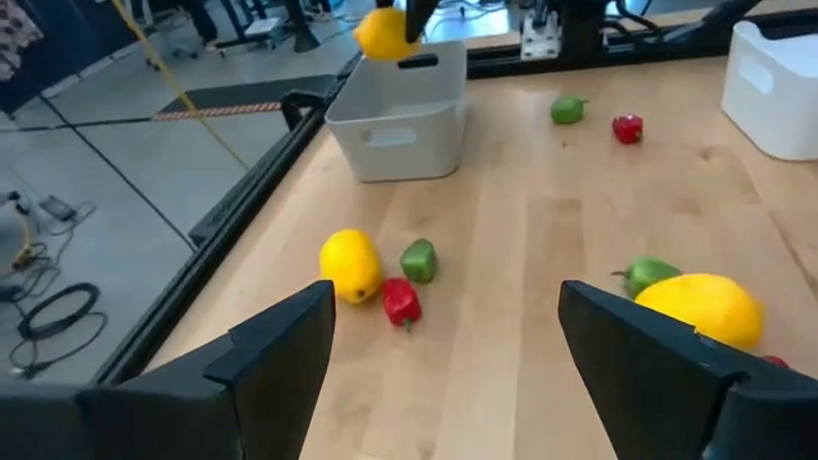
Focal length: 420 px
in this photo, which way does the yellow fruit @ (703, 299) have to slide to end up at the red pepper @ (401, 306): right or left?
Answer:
Left.
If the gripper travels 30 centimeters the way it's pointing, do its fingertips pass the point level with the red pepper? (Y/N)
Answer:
Y.
